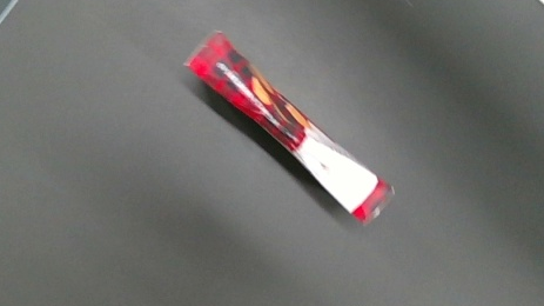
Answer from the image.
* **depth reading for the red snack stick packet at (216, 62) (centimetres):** 39
